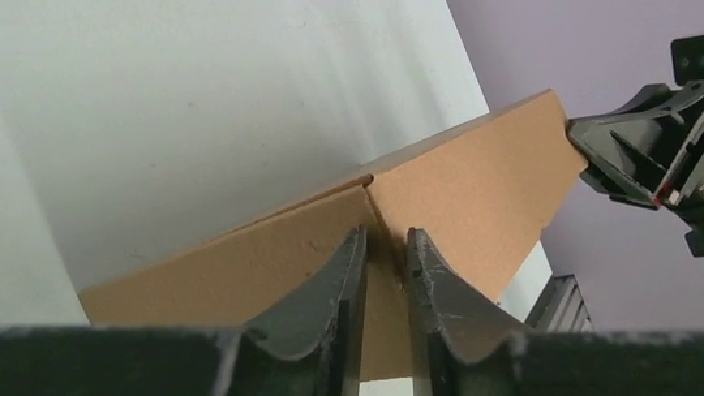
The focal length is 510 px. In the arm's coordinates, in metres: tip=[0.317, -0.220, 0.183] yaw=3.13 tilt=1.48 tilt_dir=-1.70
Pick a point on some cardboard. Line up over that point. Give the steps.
Cardboard: pixel (483, 184)
Spot straight below the gripper: (258, 281)
Offset right in the image ≈ 0.062 m
Offset up in the image ≈ 0.046 m
Image right, in the arm's axes = (cos(yaw), sin(yaw)) = (cos(3.13), sin(3.13)) = (-1.000, 0.012)
Image up, in the arm's axes = (-sin(yaw), cos(yaw)) = (-0.012, -1.000)
Move = offset right * image right + offset up * image up = 0.062 * (-1.000, 0.012) + 0.046 * (-0.012, -1.000) = (-0.063, -0.045) m
New position = tip + move = (0.317, -0.220) + (-0.063, -0.045) = (0.254, -0.265) m
Distance to move = sqrt((-0.063)^2 + (-0.045)^2) = 0.077 m
Lined up before moving (within 0.02 m)? 0.077 >= 0.02, so no
